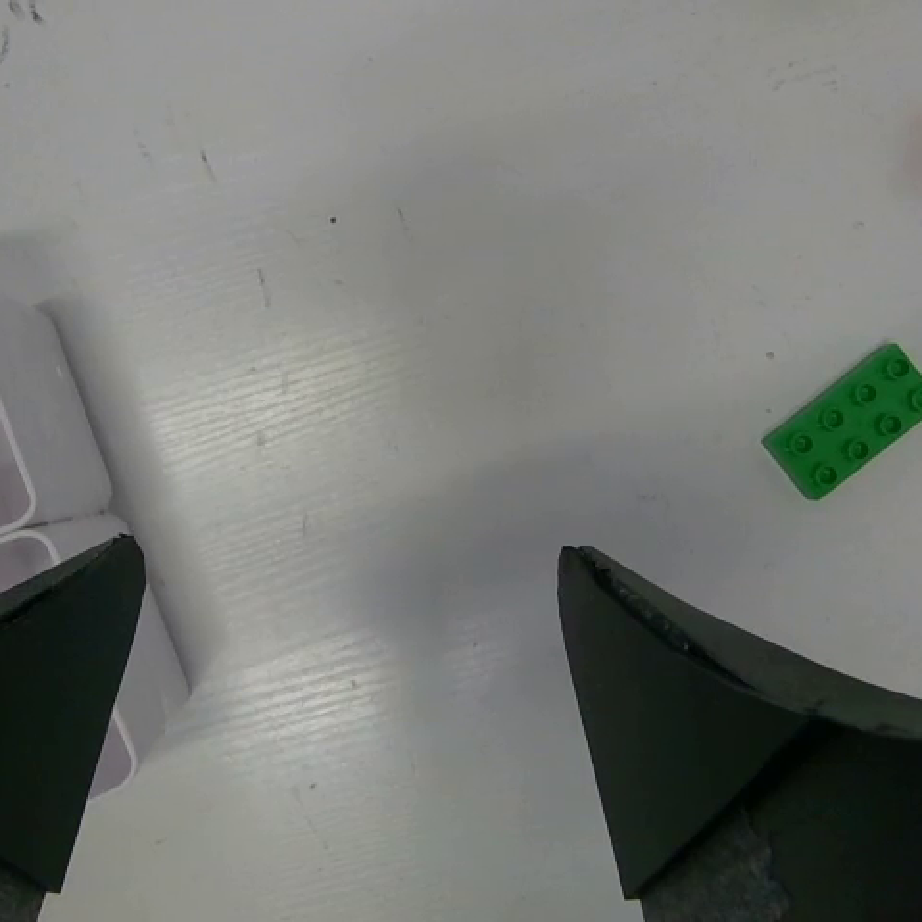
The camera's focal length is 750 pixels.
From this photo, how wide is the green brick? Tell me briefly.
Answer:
The green brick is roughly 3 centimetres across.
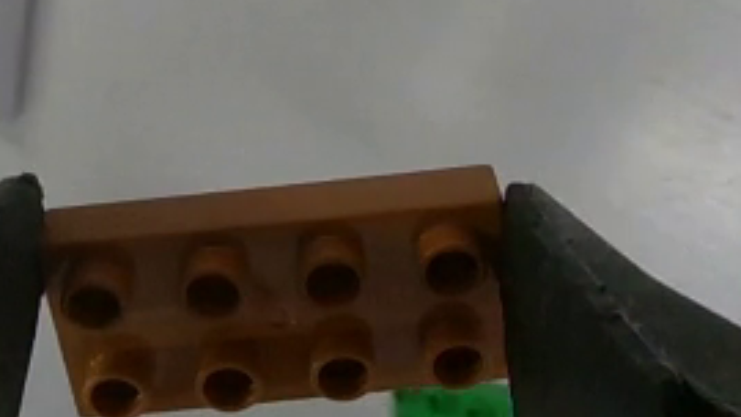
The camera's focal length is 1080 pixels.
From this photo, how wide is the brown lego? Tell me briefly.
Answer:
The brown lego is roughly 3 centimetres across.
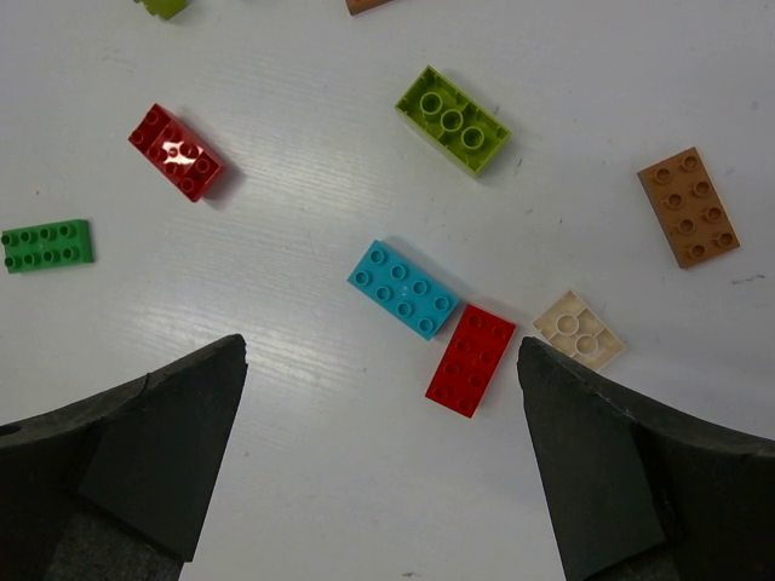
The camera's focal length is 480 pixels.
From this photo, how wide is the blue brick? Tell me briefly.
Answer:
The blue brick is roughly 3 centimetres across.
